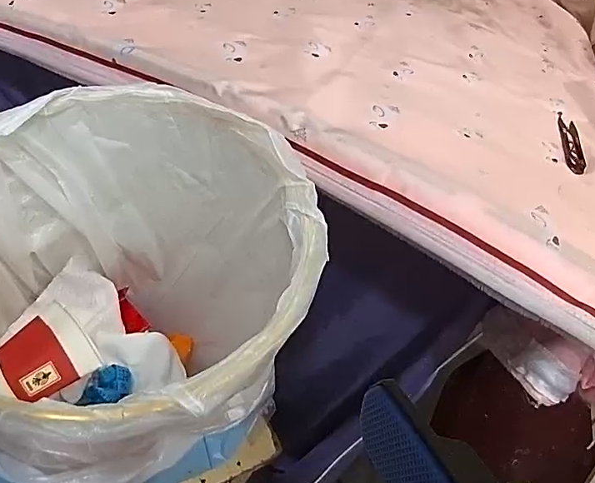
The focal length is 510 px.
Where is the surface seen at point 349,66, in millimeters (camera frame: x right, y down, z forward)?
(48, -141, 407)

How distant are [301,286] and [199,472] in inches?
4.87

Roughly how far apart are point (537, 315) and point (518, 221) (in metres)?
0.058

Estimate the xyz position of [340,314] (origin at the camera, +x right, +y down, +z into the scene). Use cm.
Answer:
(5.6, 9.0, 64.8)

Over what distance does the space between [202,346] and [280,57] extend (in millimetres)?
246

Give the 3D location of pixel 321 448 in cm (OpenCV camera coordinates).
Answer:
(4.8, 30.5, 73.2)

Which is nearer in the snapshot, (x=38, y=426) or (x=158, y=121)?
(x=38, y=426)

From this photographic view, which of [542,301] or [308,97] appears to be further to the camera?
[308,97]

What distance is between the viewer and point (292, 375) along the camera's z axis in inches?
29.15

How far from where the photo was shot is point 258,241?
353 mm

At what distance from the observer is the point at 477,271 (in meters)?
0.306

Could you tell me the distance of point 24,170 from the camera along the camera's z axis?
12.93 inches

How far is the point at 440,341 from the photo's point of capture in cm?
56.9

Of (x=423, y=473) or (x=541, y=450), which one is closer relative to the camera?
(x=423, y=473)

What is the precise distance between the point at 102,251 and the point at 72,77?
15.1 cm

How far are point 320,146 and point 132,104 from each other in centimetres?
13.8

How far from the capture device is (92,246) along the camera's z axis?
412 mm

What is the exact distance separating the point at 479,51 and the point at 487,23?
0.118 m

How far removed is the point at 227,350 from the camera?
0.398 metres

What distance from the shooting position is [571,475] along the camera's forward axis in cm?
54.2

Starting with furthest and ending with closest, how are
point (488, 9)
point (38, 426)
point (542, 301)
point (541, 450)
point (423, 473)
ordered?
point (488, 9), point (541, 450), point (542, 301), point (38, 426), point (423, 473)

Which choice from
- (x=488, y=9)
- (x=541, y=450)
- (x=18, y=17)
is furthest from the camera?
(x=488, y=9)

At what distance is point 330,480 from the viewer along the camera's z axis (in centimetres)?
76.0
